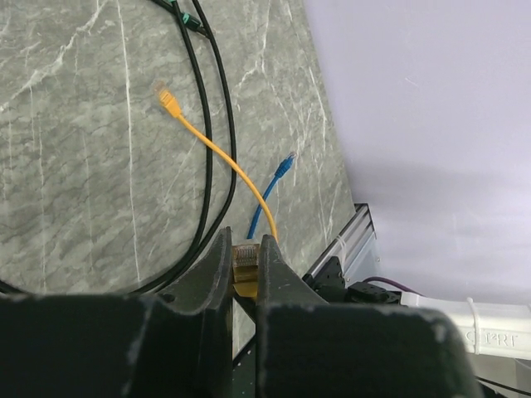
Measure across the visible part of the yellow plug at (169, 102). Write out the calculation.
Actual span ≈ 3.8 cm
Endpoints: (155, 85), (179, 115)
Apparent span = √((179 − 155)² + (115 − 85)²) = 38 px
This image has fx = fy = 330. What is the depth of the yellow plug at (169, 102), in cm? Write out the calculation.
Distance = focal length × actual span ÷ apparent span = 330 × 3.8 ÷ 38 = 33.0 cm
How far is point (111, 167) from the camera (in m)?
0.294
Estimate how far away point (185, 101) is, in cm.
36.2
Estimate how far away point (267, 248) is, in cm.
11.9
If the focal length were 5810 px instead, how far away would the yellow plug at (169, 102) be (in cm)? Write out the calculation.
Distance = focal length × actual span ÷ apparent span = 5810 × 3.8 ÷ 38 = 581.0 cm
